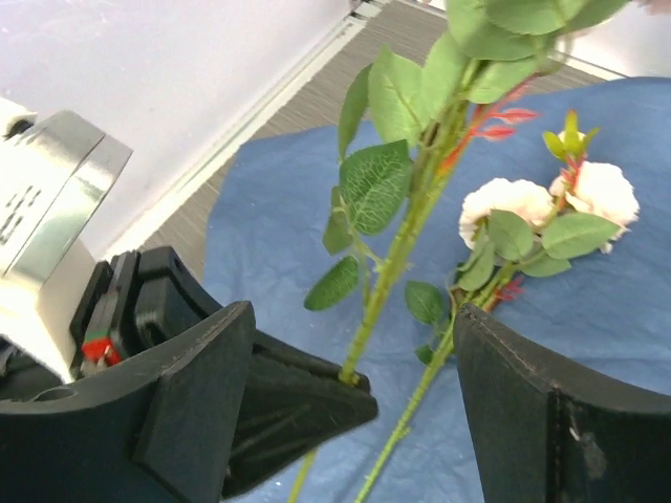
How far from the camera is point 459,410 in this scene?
0.347 meters

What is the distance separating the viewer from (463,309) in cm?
13.4

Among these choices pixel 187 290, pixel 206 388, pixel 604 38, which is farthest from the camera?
pixel 604 38

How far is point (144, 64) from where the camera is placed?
523 millimetres

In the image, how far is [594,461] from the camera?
2.33 inches

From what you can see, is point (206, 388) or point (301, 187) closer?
point (206, 388)

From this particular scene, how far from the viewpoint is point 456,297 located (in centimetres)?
36.4

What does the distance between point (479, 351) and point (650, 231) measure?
1.081 feet

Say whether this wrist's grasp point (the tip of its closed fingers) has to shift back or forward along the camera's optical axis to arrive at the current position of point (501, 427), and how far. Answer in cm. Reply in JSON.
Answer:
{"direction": "back", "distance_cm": 5.1}

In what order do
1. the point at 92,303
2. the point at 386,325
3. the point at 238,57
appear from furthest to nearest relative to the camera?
the point at 238,57 > the point at 386,325 > the point at 92,303

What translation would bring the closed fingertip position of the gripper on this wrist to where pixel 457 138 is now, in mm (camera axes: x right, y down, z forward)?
(42, -63, 23)

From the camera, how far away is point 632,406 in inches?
2.40

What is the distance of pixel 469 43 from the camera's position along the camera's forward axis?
153mm

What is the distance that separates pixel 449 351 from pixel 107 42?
0.462 meters

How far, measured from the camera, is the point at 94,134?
14.4cm

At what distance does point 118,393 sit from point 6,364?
12.6 cm

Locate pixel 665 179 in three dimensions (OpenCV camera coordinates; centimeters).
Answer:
(28.0, -6.1, 36.8)

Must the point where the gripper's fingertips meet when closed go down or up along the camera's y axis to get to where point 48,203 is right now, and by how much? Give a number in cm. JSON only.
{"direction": "up", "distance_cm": 3.3}

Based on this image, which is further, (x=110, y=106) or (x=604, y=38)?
(x=110, y=106)

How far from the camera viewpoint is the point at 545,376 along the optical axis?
0.266 ft

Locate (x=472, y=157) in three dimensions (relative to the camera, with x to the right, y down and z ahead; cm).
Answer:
(13.6, -9.2, 44.1)

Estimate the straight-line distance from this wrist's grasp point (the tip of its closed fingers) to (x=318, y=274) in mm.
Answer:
283

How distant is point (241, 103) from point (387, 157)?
0.512 m

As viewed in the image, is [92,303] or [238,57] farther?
[238,57]

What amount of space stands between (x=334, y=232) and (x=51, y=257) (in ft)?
0.350

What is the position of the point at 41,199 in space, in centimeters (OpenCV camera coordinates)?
(-7.9, -1.4, 12.6)

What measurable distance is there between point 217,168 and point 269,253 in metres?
0.170
